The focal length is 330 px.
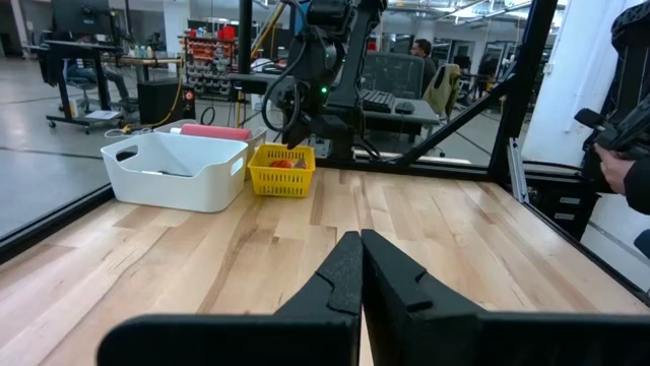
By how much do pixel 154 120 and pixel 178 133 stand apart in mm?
3447

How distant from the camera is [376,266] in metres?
0.079

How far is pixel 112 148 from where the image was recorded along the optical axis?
518 millimetres

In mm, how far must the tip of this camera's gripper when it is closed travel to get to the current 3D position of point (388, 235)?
388

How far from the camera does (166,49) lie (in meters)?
4.215

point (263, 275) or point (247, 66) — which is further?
point (247, 66)

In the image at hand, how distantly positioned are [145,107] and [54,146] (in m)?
0.909

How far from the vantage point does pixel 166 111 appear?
11.849 feet

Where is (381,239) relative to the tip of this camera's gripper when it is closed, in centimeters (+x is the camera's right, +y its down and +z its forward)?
(0.6, -0.3, -1.2)

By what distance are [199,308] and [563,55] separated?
12.372ft

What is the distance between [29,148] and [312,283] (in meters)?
4.131

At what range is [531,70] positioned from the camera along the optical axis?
66.4 cm

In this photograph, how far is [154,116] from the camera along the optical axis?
357.7cm

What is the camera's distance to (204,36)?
13.847ft

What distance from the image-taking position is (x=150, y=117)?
3.559 m

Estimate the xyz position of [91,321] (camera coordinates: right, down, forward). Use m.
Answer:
(-0.214, 0.123, 0.295)

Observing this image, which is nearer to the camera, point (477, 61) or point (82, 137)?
point (82, 137)

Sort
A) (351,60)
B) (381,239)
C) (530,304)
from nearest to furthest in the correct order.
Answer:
(381,239), (530,304), (351,60)

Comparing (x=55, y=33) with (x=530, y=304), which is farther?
(x=55, y=33)

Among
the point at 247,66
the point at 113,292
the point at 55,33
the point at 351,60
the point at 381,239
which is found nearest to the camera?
the point at 381,239

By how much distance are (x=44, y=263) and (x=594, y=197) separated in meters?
0.988

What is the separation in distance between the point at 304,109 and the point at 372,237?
1.620 feet

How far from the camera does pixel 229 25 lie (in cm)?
421.8

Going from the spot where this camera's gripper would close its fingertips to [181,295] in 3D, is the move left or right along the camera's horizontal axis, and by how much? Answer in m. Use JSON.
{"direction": "left", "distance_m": 0.161}

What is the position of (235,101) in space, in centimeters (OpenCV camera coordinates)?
(-36.9, -33.9, 130.4)

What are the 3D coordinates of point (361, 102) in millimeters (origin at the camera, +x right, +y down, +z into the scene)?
(72, -184, 718)

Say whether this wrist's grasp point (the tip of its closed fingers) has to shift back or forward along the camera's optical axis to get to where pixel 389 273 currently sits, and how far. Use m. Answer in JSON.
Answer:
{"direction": "back", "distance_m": 0.036}
